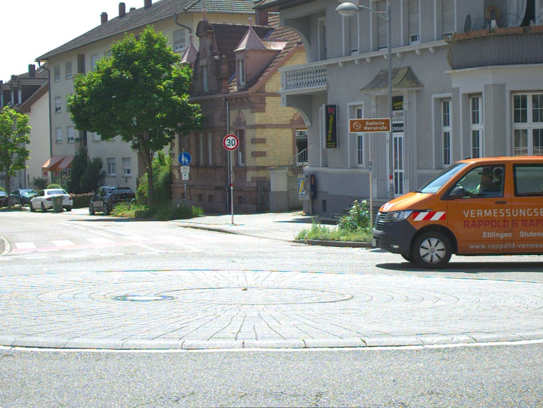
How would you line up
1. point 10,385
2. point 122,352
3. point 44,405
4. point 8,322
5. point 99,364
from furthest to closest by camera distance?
point 8,322
point 122,352
point 99,364
point 10,385
point 44,405

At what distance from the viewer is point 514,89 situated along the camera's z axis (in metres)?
32.3

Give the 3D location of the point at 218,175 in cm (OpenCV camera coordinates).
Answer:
(-264, -139, 5776)

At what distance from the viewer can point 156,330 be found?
10622 mm

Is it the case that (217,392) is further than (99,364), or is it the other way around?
(99,364)

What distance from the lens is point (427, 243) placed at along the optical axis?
65.6 feet

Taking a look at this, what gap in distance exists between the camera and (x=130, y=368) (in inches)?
334

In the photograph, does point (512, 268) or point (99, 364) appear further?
point (512, 268)

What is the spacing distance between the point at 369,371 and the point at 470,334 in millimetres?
2100

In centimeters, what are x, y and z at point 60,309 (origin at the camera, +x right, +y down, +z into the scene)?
(-228, 113, 1256)

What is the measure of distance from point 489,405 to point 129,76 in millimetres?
48329

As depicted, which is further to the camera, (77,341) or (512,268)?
(512,268)

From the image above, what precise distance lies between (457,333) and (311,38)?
123ft

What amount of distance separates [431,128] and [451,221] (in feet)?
57.6

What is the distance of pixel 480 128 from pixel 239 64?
24856 millimetres

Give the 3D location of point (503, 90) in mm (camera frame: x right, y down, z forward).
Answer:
(6474, -3144, 32442)

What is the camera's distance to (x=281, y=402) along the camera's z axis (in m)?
7.42

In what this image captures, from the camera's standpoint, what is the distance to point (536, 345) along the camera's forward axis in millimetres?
9744

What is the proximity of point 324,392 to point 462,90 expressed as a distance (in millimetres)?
28764

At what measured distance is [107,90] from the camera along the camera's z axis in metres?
54.8

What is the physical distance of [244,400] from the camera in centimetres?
753

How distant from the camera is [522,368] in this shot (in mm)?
8670

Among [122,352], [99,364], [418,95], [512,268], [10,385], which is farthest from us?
[418,95]
